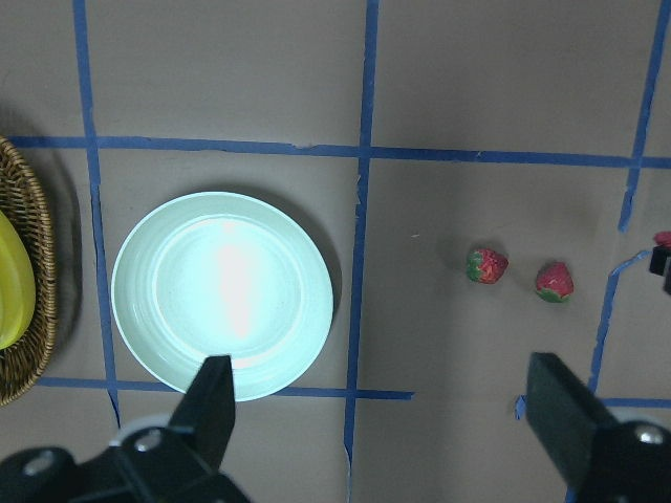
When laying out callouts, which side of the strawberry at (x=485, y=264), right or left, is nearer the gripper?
left
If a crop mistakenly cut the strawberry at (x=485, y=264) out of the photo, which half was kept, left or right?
left
